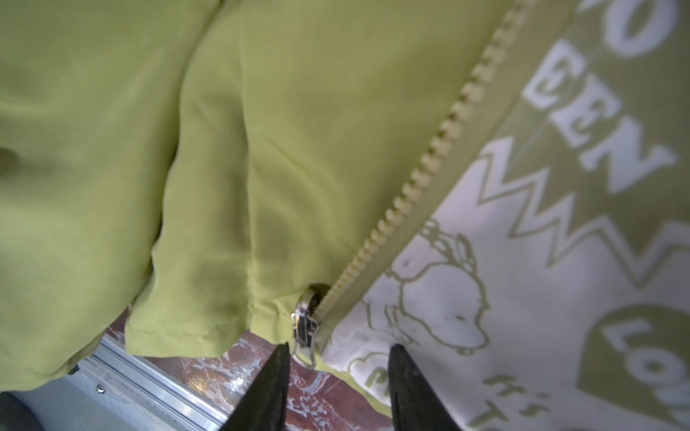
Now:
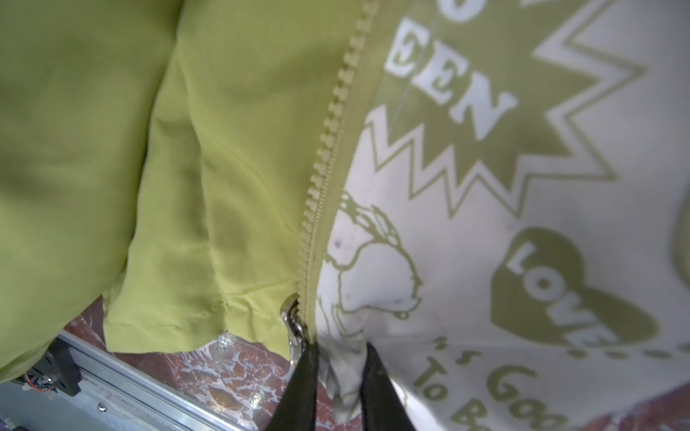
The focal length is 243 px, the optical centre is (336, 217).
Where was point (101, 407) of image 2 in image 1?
[100, 389]
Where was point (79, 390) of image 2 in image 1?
[77, 369]
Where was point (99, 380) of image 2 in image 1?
[99, 361]
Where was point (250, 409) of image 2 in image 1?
hidden
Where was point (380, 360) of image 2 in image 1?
moved
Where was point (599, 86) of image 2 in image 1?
out of view
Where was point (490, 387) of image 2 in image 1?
out of view
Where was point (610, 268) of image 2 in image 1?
out of view
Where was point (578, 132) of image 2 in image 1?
out of view
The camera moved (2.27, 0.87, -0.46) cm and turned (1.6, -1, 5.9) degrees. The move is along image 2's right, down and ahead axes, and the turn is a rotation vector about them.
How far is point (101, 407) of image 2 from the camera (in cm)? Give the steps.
Same point in image 1: (100, 389)
Lens distortion: small, but non-square pixels can throw off triangulation
Estimated depth: about 22.8 cm
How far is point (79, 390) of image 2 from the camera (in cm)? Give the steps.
Same point in image 1: (77, 369)
Lens distortion: small, but non-square pixels can throw off triangulation
Estimated depth: about 23.1 cm
